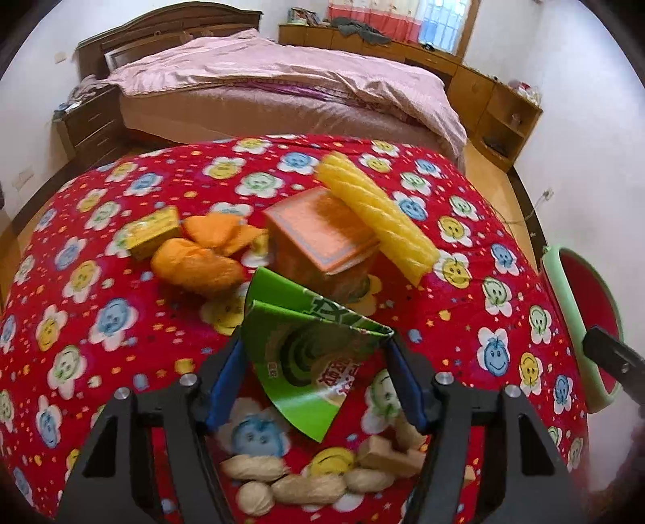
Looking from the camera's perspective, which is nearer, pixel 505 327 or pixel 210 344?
pixel 210 344

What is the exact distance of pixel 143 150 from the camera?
1.17m

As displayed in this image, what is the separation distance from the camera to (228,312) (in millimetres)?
133

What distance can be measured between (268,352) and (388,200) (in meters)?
0.09

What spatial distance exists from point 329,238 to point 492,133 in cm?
286.2

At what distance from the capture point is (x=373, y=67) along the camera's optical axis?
1092mm

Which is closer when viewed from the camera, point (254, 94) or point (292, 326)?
point (292, 326)

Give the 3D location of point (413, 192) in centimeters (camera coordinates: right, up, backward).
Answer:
(9.4, 7.4, -22.9)

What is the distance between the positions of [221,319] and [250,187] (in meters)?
0.12

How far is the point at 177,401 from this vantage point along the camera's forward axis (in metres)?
0.06

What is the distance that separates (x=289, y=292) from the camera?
0.09 meters

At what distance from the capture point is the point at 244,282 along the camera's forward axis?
0.15 metres

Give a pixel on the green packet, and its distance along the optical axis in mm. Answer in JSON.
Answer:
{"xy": [306, 355], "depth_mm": 100}

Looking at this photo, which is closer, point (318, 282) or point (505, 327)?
point (318, 282)

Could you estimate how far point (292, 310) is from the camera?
0.307 ft

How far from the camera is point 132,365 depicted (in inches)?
4.04

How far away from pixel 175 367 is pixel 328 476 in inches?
3.73

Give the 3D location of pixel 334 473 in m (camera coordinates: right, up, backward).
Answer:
(0.007, -0.100, -0.089)
